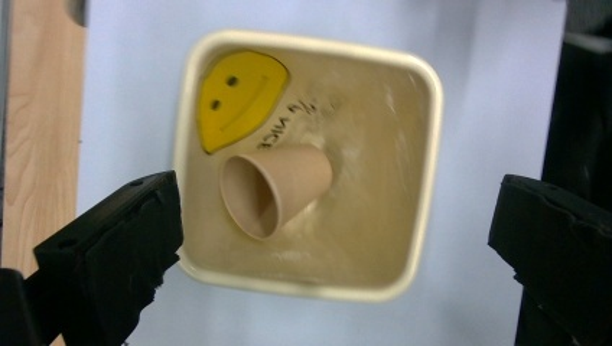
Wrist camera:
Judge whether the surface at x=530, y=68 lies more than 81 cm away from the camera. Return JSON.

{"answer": false}

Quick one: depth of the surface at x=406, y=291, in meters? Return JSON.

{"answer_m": 0.347}

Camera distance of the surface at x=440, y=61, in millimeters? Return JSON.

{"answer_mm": 329}

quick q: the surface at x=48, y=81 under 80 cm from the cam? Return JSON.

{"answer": true}

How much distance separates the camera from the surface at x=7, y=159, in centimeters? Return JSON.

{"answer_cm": 35.7}

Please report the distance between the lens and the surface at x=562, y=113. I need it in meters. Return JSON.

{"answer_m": 0.341}

